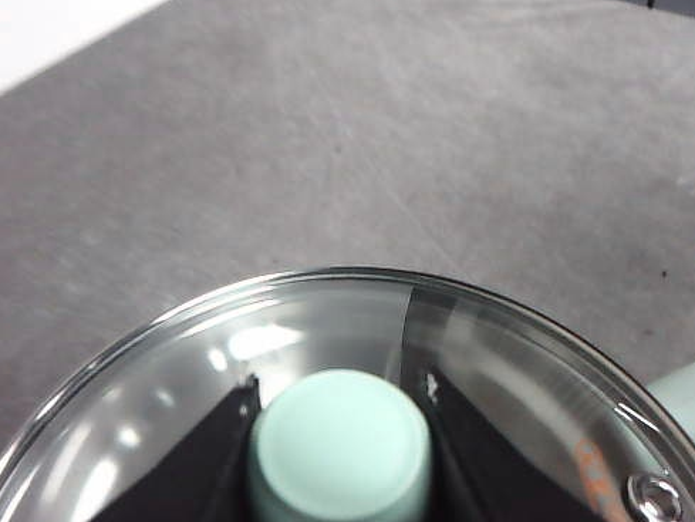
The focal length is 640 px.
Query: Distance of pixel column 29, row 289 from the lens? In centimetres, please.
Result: 39.9 centimeters.
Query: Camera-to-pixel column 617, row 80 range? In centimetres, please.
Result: 57.6 centimeters.
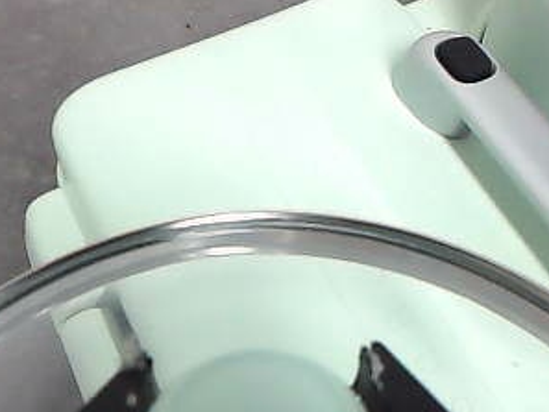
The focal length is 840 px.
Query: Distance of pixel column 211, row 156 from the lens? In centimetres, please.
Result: 32.3 centimeters.
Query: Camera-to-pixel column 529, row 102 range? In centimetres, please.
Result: 29.0 centimeters.
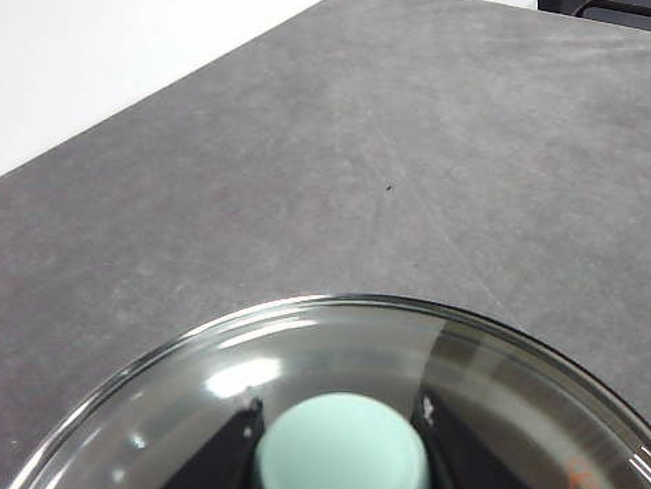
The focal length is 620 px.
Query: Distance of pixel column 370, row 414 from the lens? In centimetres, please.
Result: 10.0 centimeters.
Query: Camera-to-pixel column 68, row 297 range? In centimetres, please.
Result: 41.7 centimeters.
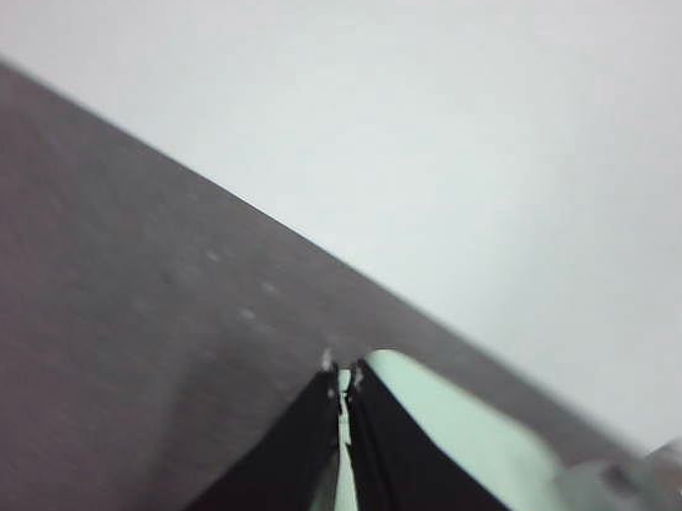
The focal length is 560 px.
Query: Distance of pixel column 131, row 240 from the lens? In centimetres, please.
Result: 48.2 centimeters.
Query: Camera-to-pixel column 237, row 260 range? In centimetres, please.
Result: 57.6 centimeters.
